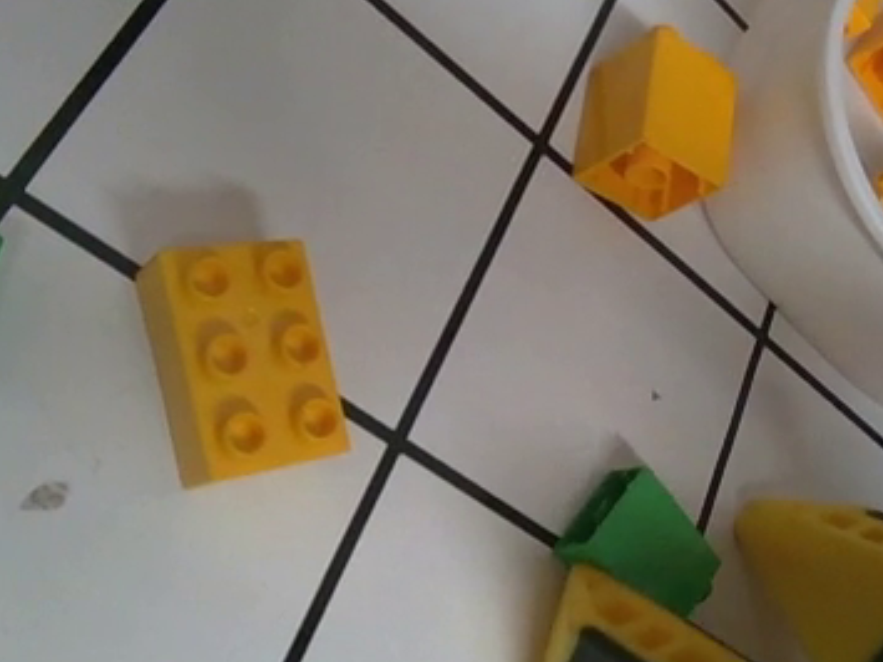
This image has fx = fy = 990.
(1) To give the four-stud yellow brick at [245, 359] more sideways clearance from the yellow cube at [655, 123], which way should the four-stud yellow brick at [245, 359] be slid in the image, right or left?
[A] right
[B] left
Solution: B
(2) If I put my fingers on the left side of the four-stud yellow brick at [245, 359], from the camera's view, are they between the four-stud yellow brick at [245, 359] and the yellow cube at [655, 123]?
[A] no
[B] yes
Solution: A
